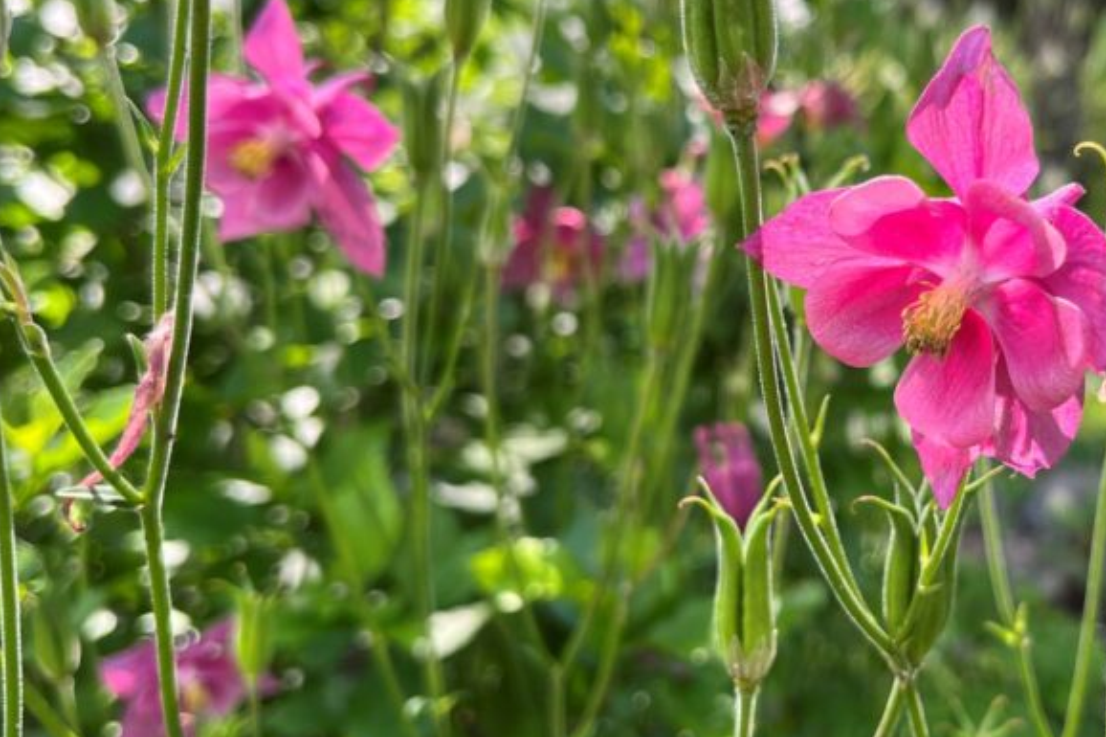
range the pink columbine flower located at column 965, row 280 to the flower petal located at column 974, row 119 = 1.8 centimetres
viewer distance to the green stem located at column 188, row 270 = 19.6 centimetres
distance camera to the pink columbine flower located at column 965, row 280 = 21.8 centimetres
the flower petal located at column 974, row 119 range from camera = 21.1 centimetres
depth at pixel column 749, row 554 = 22.7 centimetres
